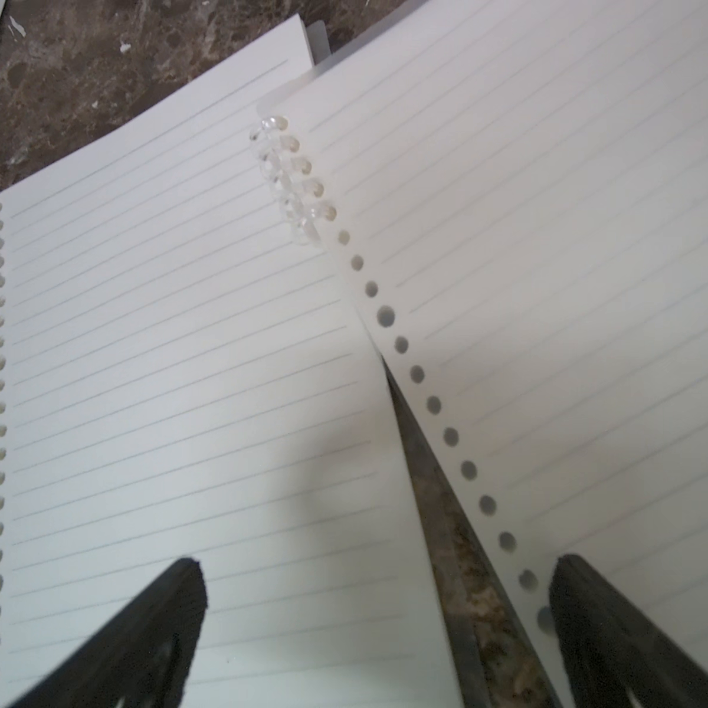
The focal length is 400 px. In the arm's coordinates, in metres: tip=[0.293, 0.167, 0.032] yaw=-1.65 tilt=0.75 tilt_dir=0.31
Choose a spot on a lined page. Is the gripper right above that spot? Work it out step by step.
Lined page: at (197, 431)
Where the gripper would land: (403, 555)
Error right in the picture ≈ -0.075 m
Error up in the picture ≈ 0.033 m
Picture right, in the arm's axes = (cos(yaw), sin(yaw)) = (cos(-1.65), sin(-1.65)) = (-0.079, -0.997)
Picture up, in the arm's axes = (-sin(yaw), cos(yaw)) = (0.997, -0.079)
Move = error right * picture right + error up * picture up = -0.075 * (-0.079, -0.997) + 0.033 * (0.997, -0.079) = (0.039, 0.072) m
Goal = tip + move = (0.293, 0.167) + (0.039, 0.072) = (0.332, 0.239) m
Length of the move = sqrt(0.039^2 + 0.072^2) = 0.082 m
Lined up (within 0.02 m)? 0.082 >= 0.02, so no
